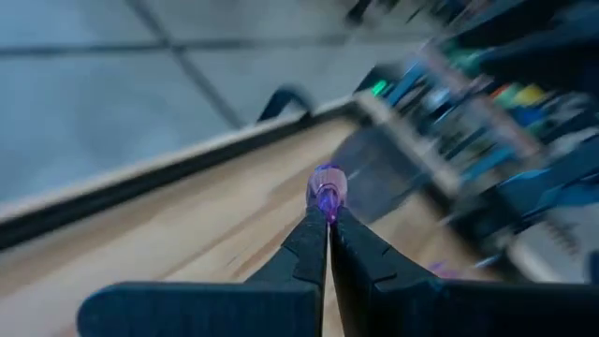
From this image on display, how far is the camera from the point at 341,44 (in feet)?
11.329

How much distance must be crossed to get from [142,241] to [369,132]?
0.440 metres

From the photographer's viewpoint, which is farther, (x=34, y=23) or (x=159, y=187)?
(x=34, y=23)

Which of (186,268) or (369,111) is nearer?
(186,268)

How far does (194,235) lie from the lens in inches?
13.76

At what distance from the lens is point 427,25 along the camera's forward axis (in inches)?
220.66

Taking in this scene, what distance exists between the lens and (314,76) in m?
2.675

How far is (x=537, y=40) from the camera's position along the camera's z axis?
0.547 ft

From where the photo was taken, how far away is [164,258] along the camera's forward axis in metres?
0.318

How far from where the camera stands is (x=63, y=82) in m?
1.396

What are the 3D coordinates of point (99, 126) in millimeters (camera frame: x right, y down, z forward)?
(-907, -198, 1350)

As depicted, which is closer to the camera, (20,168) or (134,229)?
(134,229)

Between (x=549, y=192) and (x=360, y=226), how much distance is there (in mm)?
563

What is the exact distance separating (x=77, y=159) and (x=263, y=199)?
116.1cm

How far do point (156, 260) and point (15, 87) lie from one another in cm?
149.8

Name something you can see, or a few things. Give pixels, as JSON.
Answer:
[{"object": "tiny purple plastic trinket", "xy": [326, 190]}]

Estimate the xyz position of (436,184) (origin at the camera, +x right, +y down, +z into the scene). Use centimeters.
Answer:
(30.1, 3.1, 67.3)

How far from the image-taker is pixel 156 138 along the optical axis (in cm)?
146.5
